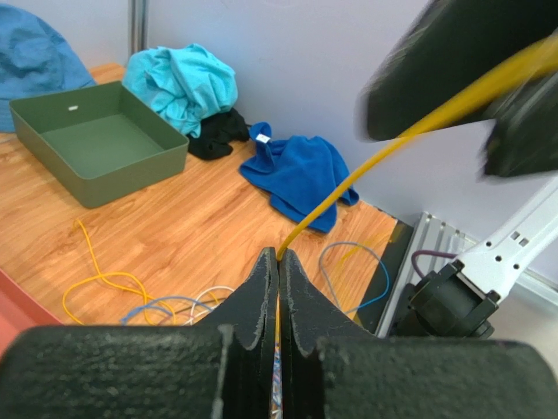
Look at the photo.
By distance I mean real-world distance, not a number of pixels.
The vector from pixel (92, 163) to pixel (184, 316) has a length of 12 inches.
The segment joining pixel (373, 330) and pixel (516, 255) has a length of 8 inches.
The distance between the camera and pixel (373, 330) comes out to 21 inches.
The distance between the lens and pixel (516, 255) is 15 inches.
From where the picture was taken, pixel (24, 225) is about 19 inches away.
